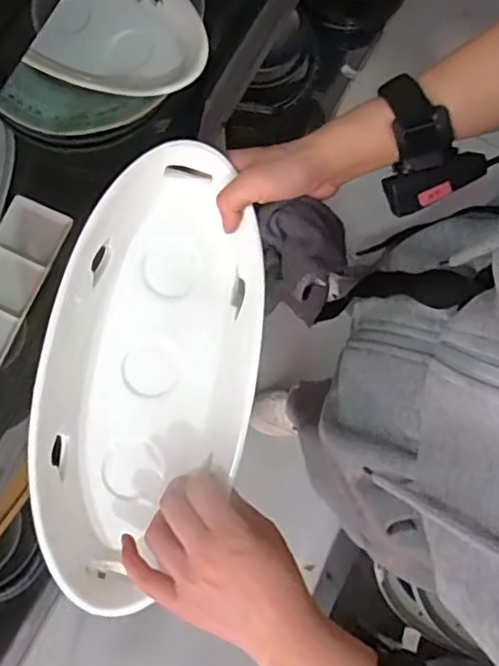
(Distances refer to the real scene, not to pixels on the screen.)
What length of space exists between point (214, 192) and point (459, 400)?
23.4 centimetres

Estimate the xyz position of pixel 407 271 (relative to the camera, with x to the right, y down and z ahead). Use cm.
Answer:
(13.0, -5.3, 50.8)

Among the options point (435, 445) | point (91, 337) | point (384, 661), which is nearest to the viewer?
point (435, 445)

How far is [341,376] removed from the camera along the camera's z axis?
532 millimetres

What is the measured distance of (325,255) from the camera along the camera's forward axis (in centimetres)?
43.1

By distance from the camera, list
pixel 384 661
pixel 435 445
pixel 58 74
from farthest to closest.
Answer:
pixel 58 74 > pixel 384 661 > pixel 435 445

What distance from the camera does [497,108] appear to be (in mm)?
397

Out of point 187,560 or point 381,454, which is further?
point 381,454

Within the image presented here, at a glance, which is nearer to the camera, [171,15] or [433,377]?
[433,377]

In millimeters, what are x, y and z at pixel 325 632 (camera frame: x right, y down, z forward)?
(44, 179, 389)

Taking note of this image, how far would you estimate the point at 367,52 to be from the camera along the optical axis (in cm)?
132.6

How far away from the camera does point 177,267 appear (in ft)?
1.504

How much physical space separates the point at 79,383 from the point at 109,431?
0.148ft

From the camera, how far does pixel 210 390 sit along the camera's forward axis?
47.0 centimetres

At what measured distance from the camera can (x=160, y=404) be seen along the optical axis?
46.5 cm

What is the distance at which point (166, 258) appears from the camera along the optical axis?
455 millimetres

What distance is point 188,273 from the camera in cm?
46.1

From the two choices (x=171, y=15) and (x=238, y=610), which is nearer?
(x=238, y=610)

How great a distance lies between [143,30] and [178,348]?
393 millimetres

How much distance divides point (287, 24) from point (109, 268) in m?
0.801

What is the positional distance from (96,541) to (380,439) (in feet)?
0.747

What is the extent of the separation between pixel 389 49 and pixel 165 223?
115.8cm

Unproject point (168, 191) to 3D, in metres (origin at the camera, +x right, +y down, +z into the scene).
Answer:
(-0.062, -0.107, 0.437)
